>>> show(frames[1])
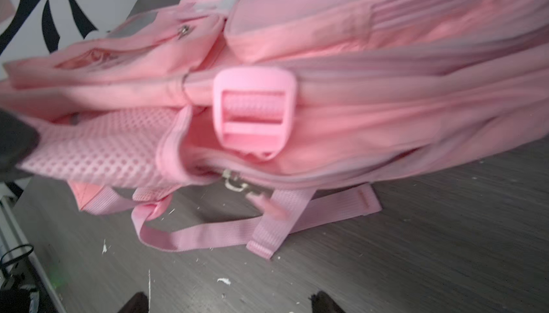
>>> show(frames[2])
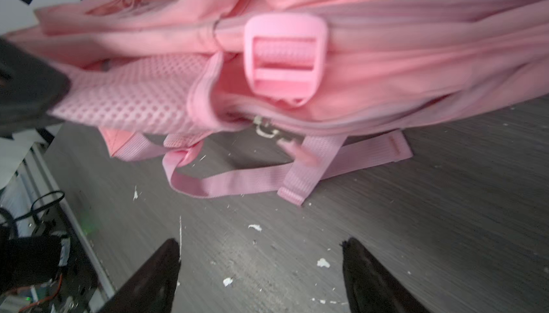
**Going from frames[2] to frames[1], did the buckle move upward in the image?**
no

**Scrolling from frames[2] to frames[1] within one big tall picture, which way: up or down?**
up

